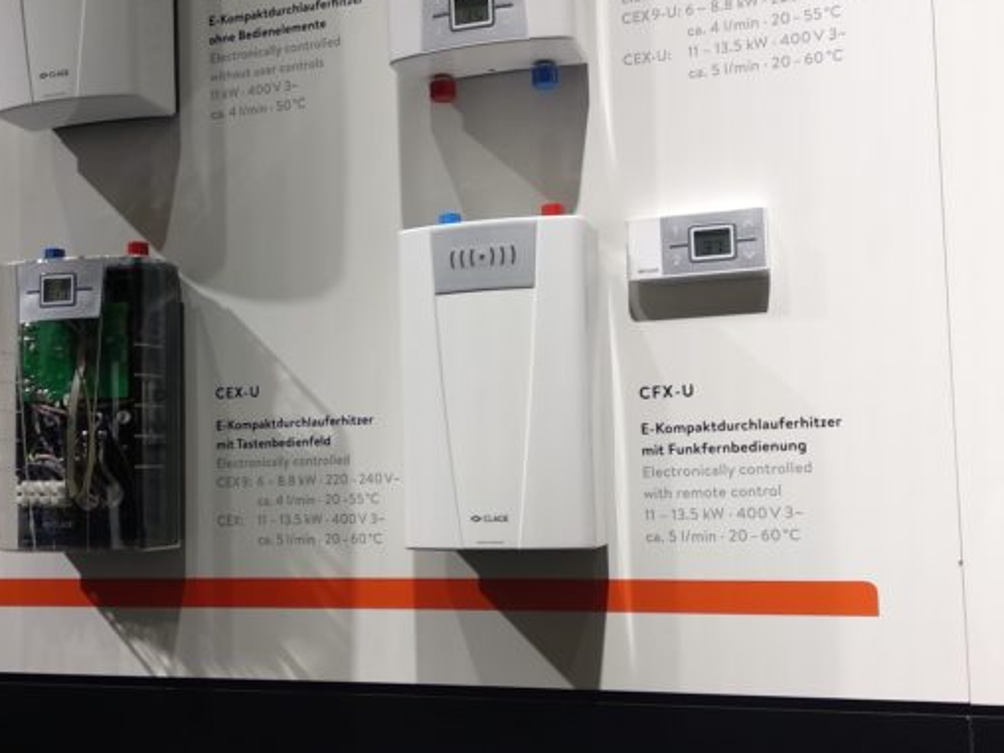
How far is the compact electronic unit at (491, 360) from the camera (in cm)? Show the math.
Edge pixels: (497, 219), (508, 551)
Actual size ≈ 30.9 cm
Apparent size = √((508 - 497)² + (551 - 219)²) = 332 px
Focal length ≈ 1190 px
Depth = focal length × actual size / apparent size = 1190 × 30.9 / 332 = 110.8 cm
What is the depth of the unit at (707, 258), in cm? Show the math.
Edge pixels: (627, 264), (769, 264)
Actual size ≈ 13.1 cm
Apparent size = 769 - 627 = 142 px
Depth = focal length × actual size / apparent size = 1190 × 13.1 / 142 = 109.8 cm
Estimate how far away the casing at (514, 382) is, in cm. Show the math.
Edge pixels: (497, 219), (506, 550)
Actual size ≈ 30.8 cm
Apparent size = √((506 - 497)² + (550 - 219)²) = 331 px
Depth = focal length × actual size / apparent size = 1190 × 30.8 / 331 = 110.7 cm
